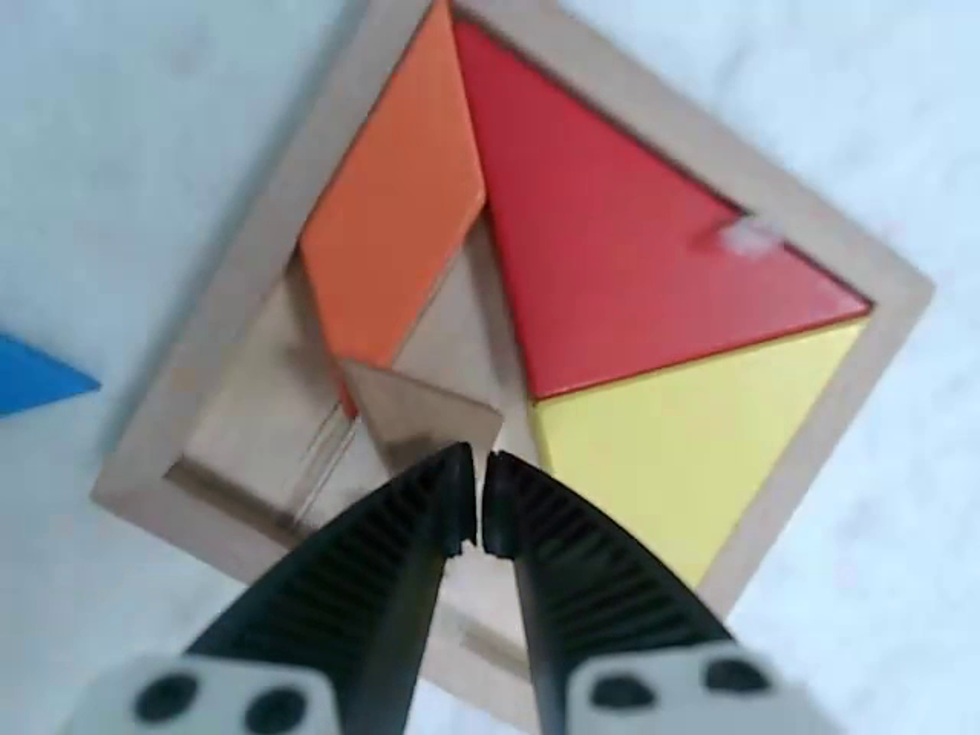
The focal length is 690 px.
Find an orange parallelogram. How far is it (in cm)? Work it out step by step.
Pixel: (397, 198)
Opposite edges: (347, 153), (472, 224)
Apparent span = sqrt((472 - 347)^2 + (224 - 153)^2) = 144 px
Physical span ≈ 2.4 cm
Depth = focal length * physical span / apparent span = 690 * 2.4 / 144 = 11.5 cm
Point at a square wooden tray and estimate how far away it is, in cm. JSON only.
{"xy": [231, 305], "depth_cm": 12.2}
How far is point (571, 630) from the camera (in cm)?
8.4
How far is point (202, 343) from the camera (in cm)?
12.3
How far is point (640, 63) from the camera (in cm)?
12.1
